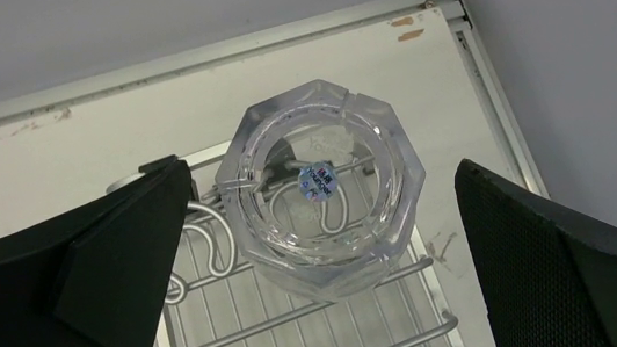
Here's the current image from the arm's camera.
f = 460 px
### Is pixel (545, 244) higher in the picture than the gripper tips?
no

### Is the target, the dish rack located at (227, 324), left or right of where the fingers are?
left

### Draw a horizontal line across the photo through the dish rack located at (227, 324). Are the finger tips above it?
yes

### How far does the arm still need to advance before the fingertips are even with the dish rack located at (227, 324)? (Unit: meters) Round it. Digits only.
0.04

